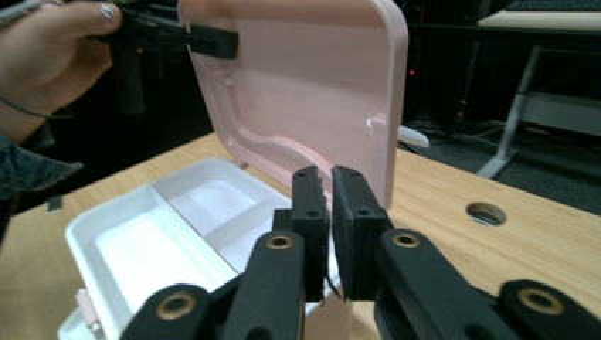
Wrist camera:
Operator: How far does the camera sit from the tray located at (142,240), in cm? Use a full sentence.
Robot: The distance from the camera to the tray located at (142,240) is 27.9 cm.
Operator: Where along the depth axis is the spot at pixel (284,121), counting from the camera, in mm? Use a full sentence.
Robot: The estimated depth of the spot at pixel (284,121) from the camera is 266 mm.
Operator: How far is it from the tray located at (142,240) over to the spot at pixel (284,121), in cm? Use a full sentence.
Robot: The spot at pixel (284,121) lies at a distance from the tray located at (142,240) of about 16.8 cm.
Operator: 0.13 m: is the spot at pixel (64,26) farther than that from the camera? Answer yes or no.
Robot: Yes
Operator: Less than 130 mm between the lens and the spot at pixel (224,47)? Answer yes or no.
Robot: No
